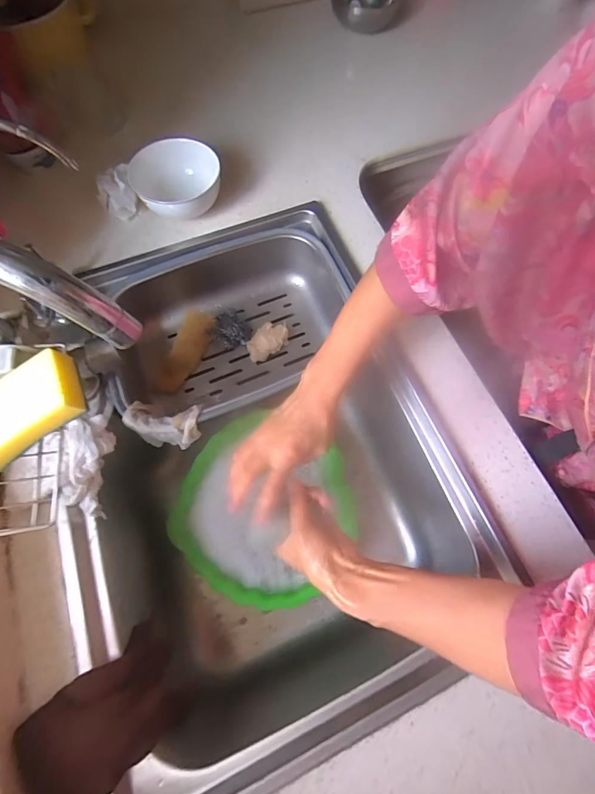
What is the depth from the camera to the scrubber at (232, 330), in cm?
65.1
